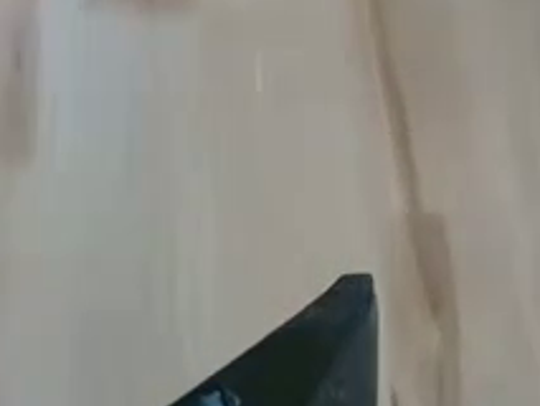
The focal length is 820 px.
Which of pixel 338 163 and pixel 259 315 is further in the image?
pixel 338 163

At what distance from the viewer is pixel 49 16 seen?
0.246 metres

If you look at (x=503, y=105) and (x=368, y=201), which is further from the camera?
(x=503, y=105)

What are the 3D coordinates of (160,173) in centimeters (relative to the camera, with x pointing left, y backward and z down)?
(2.8, -23.3, -0.8)

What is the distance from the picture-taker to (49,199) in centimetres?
22.6

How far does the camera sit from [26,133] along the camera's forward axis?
23.2 centimetres

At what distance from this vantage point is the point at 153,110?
9.45 inches

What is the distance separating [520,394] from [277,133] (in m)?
0.102

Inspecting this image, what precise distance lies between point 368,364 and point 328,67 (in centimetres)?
17.5

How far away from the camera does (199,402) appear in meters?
0.072

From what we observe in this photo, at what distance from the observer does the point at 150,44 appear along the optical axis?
248mm

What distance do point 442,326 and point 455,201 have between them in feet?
0.128

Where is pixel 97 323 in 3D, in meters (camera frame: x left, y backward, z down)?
(0.040, -0.216, 0.029)

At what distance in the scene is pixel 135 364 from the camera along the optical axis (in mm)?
213

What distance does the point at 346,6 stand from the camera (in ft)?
0.870

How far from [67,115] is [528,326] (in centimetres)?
14.0

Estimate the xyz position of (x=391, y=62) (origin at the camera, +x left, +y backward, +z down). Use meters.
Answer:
(-0.039, -0.260, -0.045)

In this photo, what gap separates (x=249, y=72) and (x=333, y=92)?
0.025 meters

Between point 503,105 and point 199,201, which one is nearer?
point 199,201

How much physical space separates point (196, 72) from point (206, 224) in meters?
0.047

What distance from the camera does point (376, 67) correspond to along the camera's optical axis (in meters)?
0.258
